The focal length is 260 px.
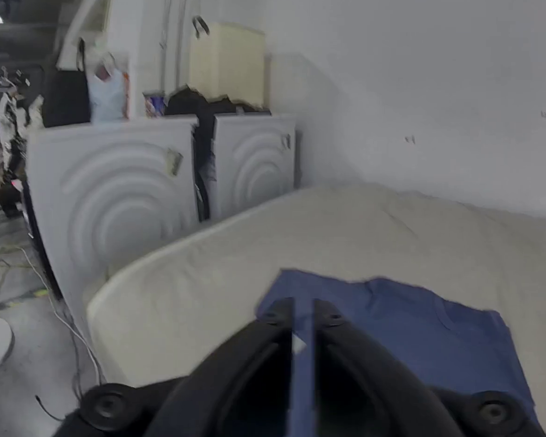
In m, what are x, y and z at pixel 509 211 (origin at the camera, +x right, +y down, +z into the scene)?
(1.073, 0.009, 0.888)

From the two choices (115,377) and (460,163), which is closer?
(115,377)

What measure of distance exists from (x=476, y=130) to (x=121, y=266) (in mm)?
1407

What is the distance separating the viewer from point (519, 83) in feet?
2.253

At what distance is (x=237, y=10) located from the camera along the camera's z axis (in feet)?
4.937

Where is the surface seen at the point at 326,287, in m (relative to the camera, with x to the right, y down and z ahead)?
(0.106, 0.144, 0.528)

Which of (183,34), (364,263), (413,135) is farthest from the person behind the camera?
(183,34)

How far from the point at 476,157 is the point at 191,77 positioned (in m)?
1.499

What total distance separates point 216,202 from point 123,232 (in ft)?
1.316

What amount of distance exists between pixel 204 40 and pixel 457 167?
1.409 meters

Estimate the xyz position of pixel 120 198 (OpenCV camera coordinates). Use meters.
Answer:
(-0.469, -0.047, 0.735)

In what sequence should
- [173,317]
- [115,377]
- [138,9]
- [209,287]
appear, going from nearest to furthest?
[115,377] → [173,317] → [209,287] → [138,9]

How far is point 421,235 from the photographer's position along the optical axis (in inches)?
27.97

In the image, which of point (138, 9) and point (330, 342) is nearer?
point (330, 342)

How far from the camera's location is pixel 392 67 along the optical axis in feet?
3.434

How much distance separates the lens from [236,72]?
4.074ft

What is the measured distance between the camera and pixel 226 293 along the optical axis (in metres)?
0.526

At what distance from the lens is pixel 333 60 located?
1.224 meters

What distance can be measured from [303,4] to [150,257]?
5.066 feet

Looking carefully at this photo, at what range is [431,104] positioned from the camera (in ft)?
3.253

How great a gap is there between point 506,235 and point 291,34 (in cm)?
151.9

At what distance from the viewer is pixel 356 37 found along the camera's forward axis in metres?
1.099

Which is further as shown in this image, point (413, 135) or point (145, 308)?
point (413, 135)
